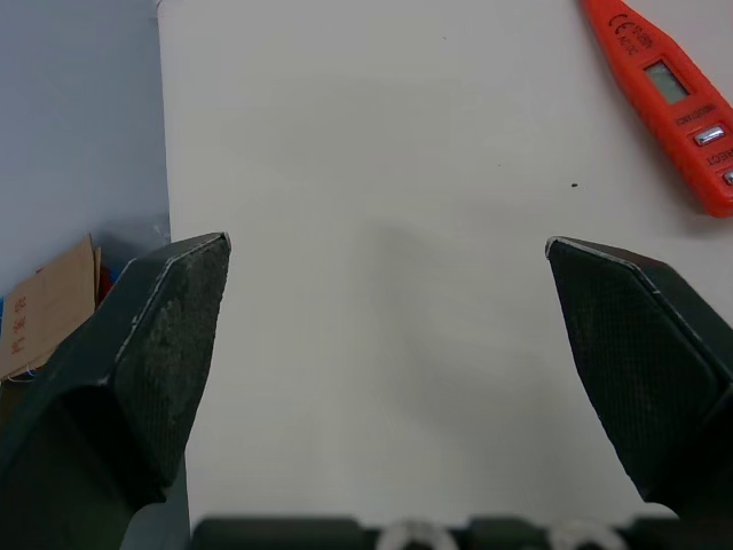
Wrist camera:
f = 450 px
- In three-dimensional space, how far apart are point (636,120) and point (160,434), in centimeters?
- 16.5 cm
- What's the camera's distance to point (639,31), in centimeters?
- 15.7 cm
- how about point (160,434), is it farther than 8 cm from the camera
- no
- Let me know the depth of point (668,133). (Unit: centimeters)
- 13.9 cm
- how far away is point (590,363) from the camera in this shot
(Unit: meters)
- 0.081 m
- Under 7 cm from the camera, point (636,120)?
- no
